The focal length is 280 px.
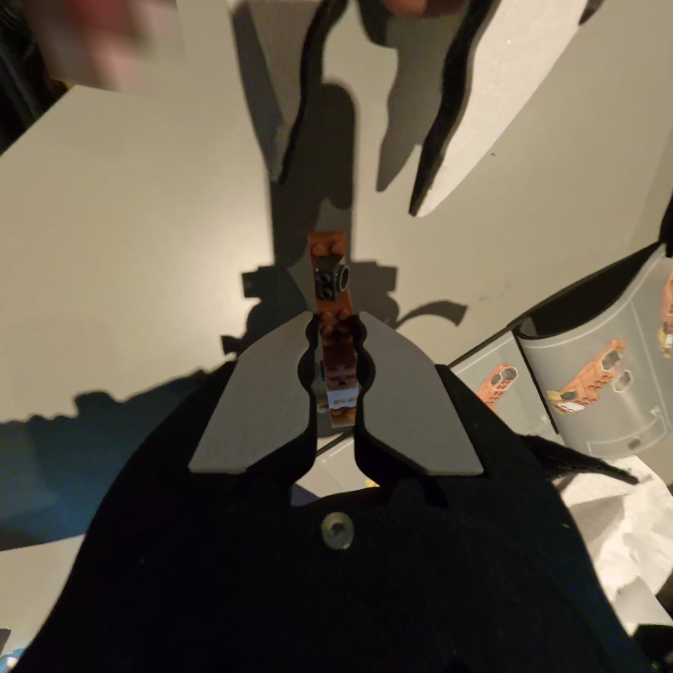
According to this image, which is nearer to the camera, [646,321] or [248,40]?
[248,40]

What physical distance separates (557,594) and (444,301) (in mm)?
172

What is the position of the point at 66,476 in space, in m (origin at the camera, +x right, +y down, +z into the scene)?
(-0.192, 0.099, 0.200)

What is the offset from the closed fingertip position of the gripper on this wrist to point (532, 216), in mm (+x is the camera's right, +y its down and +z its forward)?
(129, -69, 42)

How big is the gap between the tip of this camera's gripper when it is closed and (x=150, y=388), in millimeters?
138

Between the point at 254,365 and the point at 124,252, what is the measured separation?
0.126 meters

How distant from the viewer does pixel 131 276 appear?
0.163 m

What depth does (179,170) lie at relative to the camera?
0.488 feet

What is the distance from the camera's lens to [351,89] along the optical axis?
147mm

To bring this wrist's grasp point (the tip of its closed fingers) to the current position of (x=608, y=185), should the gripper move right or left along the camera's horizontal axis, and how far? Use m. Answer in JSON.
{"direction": "right", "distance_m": 0.179}

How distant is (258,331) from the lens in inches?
7.30

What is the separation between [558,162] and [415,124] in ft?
0.317

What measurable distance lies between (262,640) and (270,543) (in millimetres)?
11

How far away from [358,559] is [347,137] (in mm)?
182

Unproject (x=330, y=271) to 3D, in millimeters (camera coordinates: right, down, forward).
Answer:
(-3, -27, 117)

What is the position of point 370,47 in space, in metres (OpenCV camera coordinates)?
(0.017, -0.146, 0.142)

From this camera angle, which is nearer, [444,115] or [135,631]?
[135,631]

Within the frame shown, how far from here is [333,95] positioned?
14.7cm

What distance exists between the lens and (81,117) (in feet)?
0.444

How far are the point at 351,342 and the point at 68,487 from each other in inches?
9.33

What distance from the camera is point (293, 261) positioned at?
0.569 feet

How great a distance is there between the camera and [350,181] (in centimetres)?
16.3

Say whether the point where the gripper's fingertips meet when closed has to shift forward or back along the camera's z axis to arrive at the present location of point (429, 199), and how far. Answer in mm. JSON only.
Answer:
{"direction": "back", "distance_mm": 48}

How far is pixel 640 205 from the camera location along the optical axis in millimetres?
194

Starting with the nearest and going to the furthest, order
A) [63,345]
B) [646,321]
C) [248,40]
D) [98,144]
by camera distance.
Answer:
[248,40] < [98,144] < [63,345] < [646,321]

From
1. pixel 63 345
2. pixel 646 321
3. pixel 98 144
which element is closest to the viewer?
pixel 98 144

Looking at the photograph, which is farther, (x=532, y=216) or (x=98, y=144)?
(x=532, y=216)
